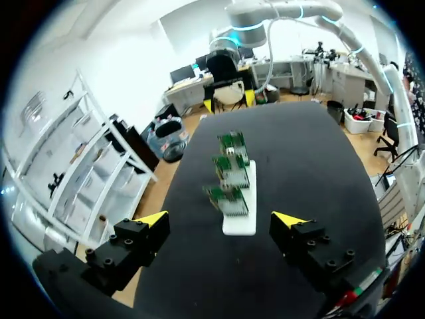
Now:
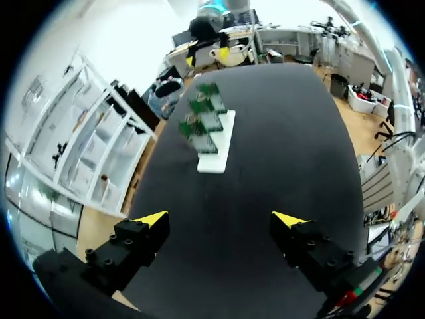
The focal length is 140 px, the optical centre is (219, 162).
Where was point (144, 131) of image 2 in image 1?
[143, 172]
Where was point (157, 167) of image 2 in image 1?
[172, 227]
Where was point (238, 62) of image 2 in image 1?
[236, 100]
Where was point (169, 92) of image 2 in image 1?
[169, 131]
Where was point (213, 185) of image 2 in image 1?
[245, 249]
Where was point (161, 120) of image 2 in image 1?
[161, 161]
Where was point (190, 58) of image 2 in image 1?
[209, 99]
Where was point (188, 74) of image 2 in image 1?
[186, 112]
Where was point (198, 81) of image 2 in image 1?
[205, 124]
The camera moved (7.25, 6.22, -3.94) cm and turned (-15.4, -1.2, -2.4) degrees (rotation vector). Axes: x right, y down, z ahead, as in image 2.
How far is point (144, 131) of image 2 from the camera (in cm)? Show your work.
In image 1: (143, 172)
Lens distortion: too large to triangulate
Estimated depth ~ 172.0 cm
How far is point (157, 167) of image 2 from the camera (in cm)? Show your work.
In image 1: (172, 227)
Lens distortion: too large to triangulate
Estimated depth ~ 44.3 cm
